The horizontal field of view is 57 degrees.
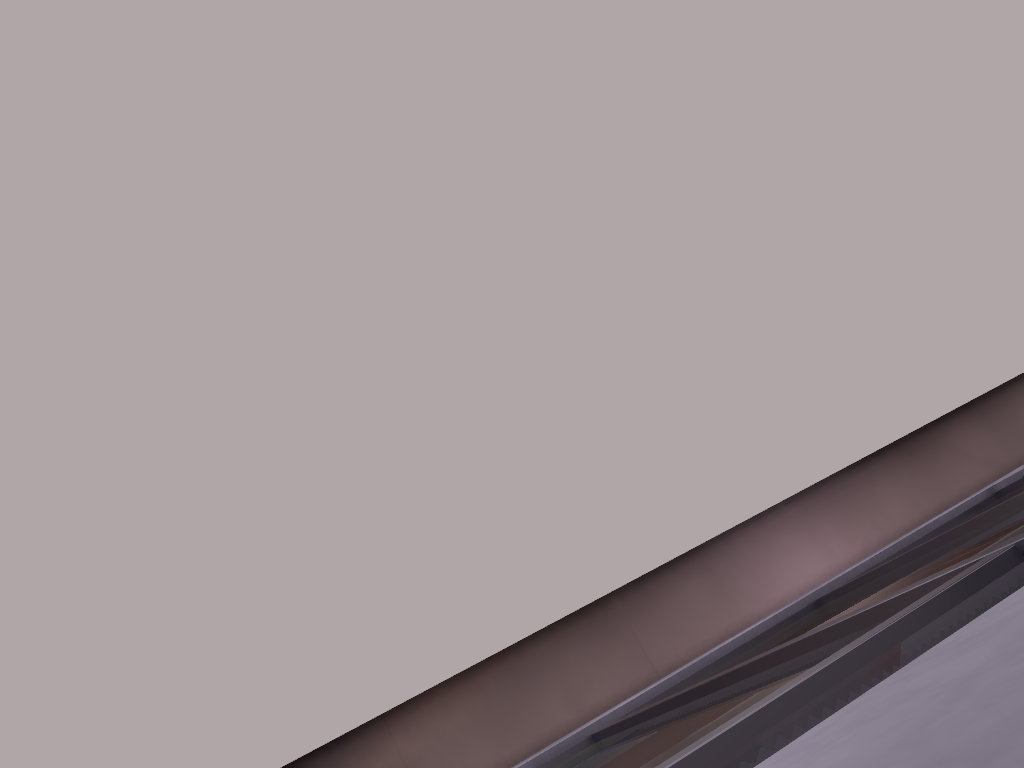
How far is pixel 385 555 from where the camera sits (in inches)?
41.85

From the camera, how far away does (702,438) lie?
56.38 inches

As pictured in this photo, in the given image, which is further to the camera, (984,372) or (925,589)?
(984,372)

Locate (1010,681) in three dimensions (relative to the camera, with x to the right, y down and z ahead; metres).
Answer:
(0.165, 0.098, 0.314)

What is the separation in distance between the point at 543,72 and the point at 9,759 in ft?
3.167

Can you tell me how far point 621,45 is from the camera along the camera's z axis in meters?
0.435

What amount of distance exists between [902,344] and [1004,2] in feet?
3.553

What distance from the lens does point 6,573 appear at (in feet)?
1.959

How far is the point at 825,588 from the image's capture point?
2.789 m

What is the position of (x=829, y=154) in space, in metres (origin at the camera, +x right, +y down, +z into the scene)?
(0.228, -0.165, 0.683)

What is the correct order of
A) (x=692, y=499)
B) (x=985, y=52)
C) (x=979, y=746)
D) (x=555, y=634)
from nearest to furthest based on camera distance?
(x=979, y=746) → (x=985, y=52) → (x=692, y=499) → (x=555, y=634)

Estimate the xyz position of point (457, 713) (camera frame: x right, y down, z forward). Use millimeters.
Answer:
(-157, 948, 2736)

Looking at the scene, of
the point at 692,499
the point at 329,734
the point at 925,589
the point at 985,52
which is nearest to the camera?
the point at 985,52

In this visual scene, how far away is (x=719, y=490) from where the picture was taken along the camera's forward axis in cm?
211.4

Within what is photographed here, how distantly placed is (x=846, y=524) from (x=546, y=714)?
4.199ft

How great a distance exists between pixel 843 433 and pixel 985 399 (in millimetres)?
1674

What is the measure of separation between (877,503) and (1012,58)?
2.917 meters

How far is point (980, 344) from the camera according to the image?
2.201m

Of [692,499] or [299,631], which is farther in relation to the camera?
[692,499]

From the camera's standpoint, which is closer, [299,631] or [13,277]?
[13,277]

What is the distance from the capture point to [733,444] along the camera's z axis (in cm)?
163.6

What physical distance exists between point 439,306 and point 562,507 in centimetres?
81.0

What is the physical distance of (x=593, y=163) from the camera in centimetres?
51.8
